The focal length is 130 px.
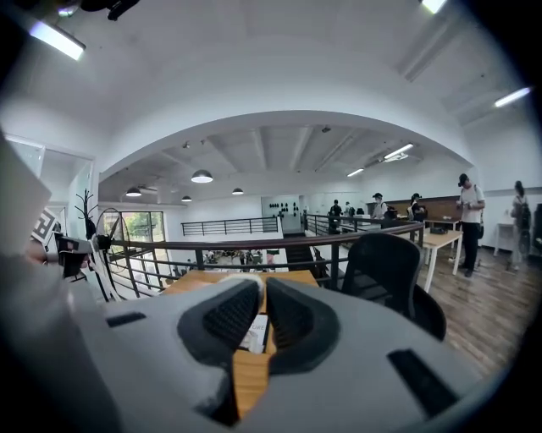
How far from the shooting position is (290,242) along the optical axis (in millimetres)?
1052

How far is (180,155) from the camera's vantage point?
3679mm

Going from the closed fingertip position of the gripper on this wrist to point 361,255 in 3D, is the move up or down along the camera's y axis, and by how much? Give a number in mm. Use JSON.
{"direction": "down", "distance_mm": 106}

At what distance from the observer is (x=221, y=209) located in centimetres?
644.3

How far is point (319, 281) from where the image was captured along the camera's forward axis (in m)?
1.027

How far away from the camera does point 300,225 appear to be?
6.314 m

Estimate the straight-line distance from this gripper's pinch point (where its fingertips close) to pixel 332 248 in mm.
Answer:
1141

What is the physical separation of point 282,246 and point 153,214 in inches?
280.02

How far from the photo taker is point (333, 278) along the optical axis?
101.1 cm

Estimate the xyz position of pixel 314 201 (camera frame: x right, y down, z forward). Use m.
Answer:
(2.505, -0.686, 6.052)

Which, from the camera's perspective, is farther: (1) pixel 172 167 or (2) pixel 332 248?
(1) pixel 172 167

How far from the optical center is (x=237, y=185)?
6.203 meters

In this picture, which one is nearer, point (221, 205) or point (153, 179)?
point (153, 179)

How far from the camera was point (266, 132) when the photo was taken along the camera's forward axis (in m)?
3.426

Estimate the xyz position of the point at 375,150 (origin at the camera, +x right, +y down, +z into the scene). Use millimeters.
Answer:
(4172, -2452, 3565)

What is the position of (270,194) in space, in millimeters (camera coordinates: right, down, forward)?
(317, -1005, 6154)

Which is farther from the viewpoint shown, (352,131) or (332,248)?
(352,131)

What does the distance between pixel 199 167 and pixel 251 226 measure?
365.6cm

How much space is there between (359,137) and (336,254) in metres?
4.144

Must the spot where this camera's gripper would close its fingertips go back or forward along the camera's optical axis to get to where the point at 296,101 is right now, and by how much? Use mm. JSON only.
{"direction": "forward", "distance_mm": 855}

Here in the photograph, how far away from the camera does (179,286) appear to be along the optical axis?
28.49 inches

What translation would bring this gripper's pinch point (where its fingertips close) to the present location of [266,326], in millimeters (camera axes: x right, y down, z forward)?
(17, 407, 321)

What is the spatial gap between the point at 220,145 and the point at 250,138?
1.001 meters

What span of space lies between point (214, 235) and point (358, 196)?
25.332 feet

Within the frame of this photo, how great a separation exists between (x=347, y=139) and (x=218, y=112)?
4069mm

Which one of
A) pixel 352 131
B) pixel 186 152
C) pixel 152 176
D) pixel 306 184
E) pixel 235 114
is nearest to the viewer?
pixel 235 114

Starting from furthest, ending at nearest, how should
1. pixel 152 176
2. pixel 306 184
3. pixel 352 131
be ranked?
pixel 306 184
pixel 152 176
pixel 352 131
